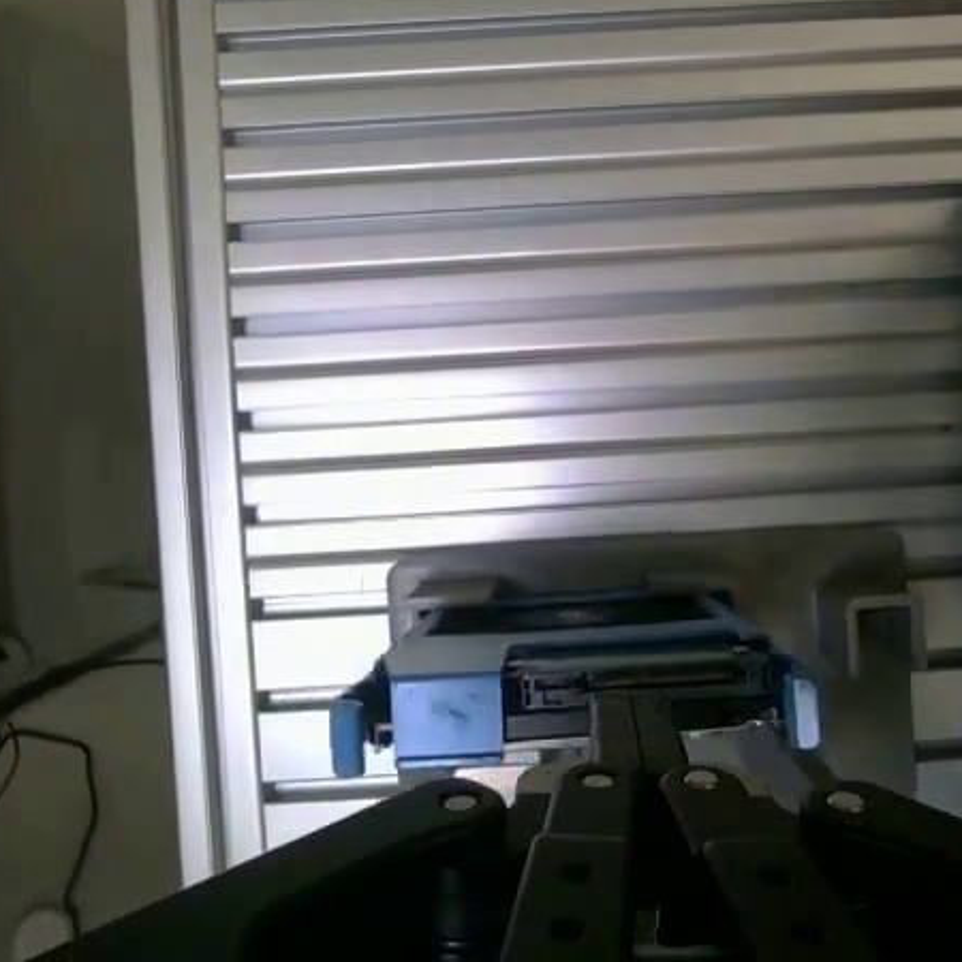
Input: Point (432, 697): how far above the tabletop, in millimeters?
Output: 160mm
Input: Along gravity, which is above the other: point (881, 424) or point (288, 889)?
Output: point (288, 889)
